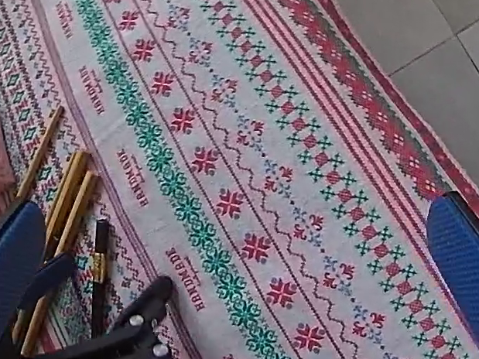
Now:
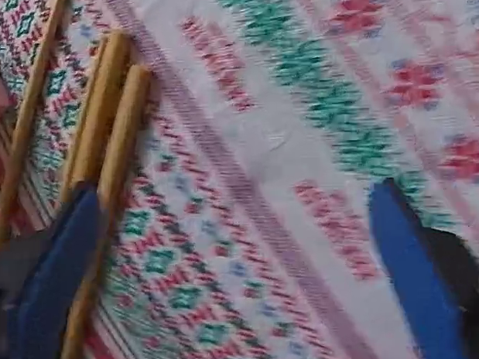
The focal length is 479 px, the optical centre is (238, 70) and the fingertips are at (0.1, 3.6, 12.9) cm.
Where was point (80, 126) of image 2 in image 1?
[55, 202]
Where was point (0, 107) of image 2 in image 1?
[7, 182]
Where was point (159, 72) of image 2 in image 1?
[103, 177]
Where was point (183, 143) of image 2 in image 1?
[110, 219]
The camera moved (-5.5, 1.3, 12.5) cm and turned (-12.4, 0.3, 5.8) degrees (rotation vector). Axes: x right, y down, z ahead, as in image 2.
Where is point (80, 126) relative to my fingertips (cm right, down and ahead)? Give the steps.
Same point in image 1: (55, 202)
Lens distortion: too large to triangulate
Depth ~ 18.6 cm
Right of the camera ~ -6.4 cm
Down from the camera ~ 2.3 cm
From the fingertips = (right, down, depth) - fingertips = (-6.4, 2.3, 18.6) - (0.1, 3.6, 12.9) = (-6.5, -1.3, 5.7) cm
If I closed now, would that point be between the fingertips? no
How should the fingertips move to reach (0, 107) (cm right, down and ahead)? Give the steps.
Same point in image 1: (7, 182)
Lens distortion: too large to triangulate
Depth ~ 21.1 cm
Right of the camera ~ -11.5 cm
Down from the camera ~ 1.8 cm
From the fingertips = (right, down, depth) - fingertips = (-11.5, 1.8, 21.1) - (0.1, 3.6, 12.9) = (-11.6, -1.8, 8.2) cm
If I closed now, would that point be between the fingertips? no
